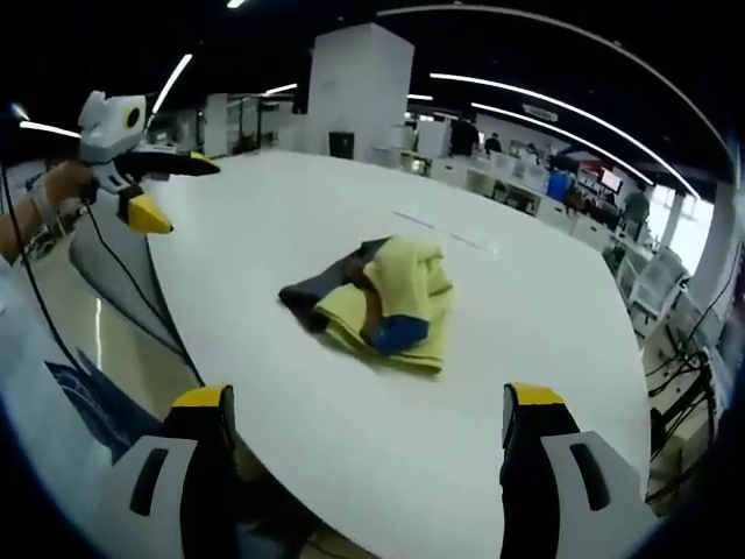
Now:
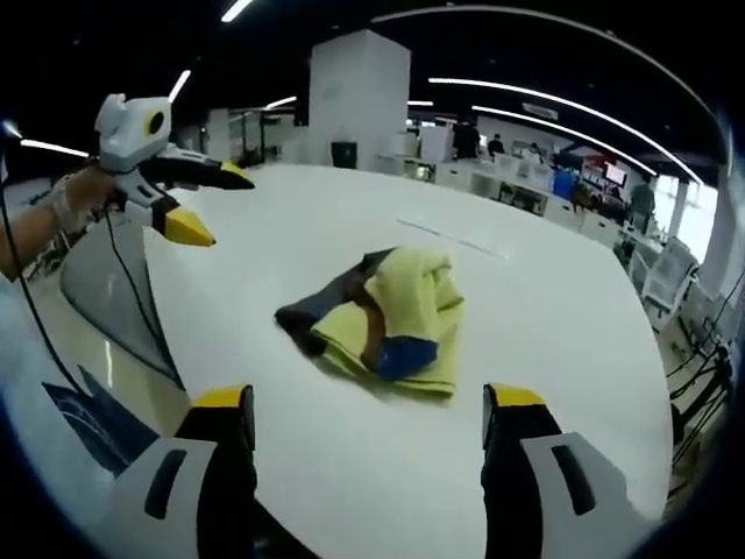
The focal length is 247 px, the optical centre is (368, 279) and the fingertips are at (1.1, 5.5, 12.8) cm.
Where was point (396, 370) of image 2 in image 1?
[391, 345]
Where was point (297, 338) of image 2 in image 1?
[300, 315]
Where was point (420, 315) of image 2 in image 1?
[414, 298]
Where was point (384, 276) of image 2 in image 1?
[381, 262]
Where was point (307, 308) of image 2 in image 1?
[309, 288]
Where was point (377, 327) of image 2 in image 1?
[375, 309]
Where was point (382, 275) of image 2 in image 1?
[379, 261]
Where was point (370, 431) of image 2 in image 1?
[367, 399]
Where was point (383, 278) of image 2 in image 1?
[380, 264]
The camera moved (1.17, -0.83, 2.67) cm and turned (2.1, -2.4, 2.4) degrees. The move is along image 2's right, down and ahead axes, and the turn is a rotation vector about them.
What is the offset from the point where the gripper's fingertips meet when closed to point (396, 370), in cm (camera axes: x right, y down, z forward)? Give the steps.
Match in image 1: (391, 345)
Lens distortion: too large to triangulate
Depth by eye ≈ 21.7 cm
Right of the camera ≈ 2.6 cm
Down from the camera ≈ 8.4 cm
Offset = (right, down, depth) - fingertips = (2.6, 8.4, 21.7) - (1.1, 5.5, 12.8) = (1.5, 2.9, 8.9) cm
Is that point where the fingertips would close? no
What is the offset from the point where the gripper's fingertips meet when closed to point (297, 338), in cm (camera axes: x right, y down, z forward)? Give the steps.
Match in image 1: (300, 315)
Lens distortion: too large to triangulate
Depth by eye ≈ 27.9 cm
Right of the camera ≈ -8.4 cm
Down from the camera ≈ 7.0 cm
Offset = (right, down, depth) - fingertips = (-8.4, 7.0, 27.9) - (1.1, 5.5, 12.8) = (-9.5, 1.5, 15.1) cm
Is that point where the fingertips would close? no
